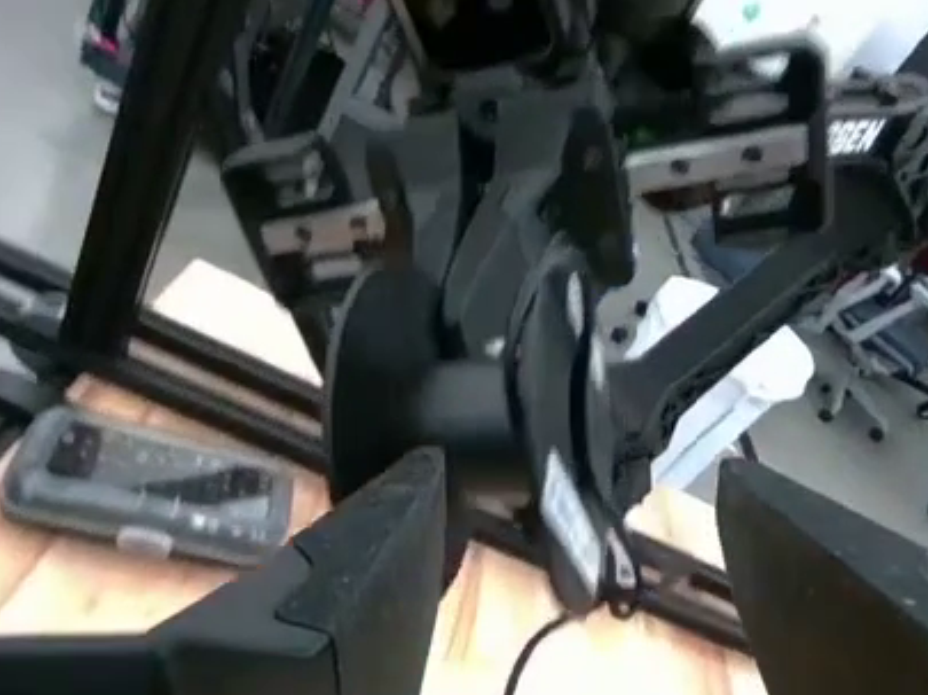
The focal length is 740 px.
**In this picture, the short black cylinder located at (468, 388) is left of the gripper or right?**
That's left.

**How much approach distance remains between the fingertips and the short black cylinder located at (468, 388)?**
About 4.4 cm, forward only.

